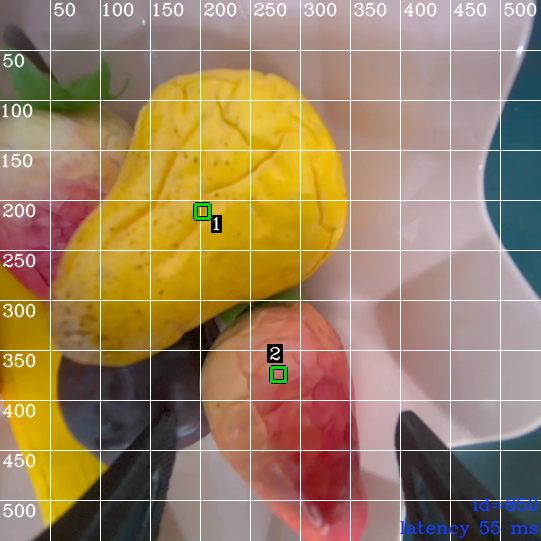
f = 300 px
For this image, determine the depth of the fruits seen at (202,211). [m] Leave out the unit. 0.067
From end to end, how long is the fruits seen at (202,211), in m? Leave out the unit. 0.069
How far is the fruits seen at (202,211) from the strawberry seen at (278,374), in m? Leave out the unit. 0.045
